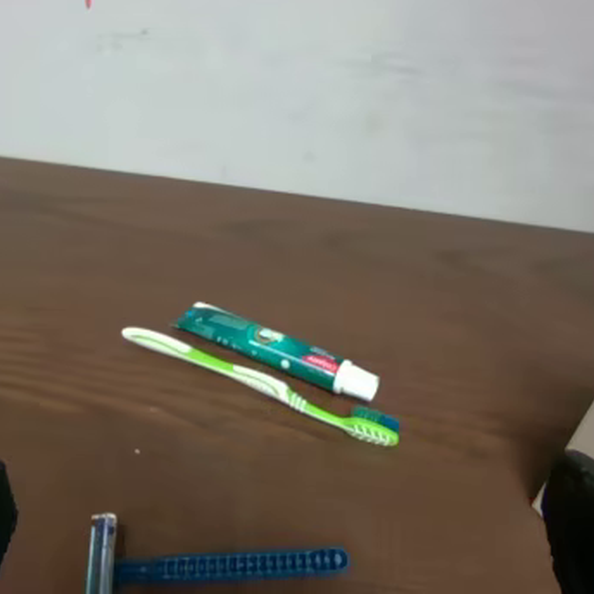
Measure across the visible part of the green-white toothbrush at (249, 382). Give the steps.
Actual size ≈ 18.2 cm
Edges: (124, 337), (397, 436)
Size in pixels = √((397 - 124)² + (436 - 337)²) = 290 px
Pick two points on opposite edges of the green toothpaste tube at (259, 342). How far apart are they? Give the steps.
Actual size ≈ 14.0 cm
Edges: (186, 312), (376, 391)
Size in pixels = √((376 - 186)² + (391 - 312)²) = 206 px
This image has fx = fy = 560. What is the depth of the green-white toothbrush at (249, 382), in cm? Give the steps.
Depth = focal length × actual size / size in pixels = 560 × 18.2 / 290 = 35.1 cm
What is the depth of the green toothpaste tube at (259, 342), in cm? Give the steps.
Depth = focal length × actual size / size in pixels = 560 × 14.0 / 206 = 38.1 cm
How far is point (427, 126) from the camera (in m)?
0.570
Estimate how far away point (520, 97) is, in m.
0.549
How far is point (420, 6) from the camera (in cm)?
51.3
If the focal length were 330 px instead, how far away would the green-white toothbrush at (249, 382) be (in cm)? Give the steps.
Depth = focal length × actual size / size in pixels = 330 × 18.2 / 290 = 20.7 cm
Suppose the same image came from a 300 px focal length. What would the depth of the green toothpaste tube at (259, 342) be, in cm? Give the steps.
Depth = focal length × actual size / size in pixels = 300 × 14.0 / 206 = 20.4 cm
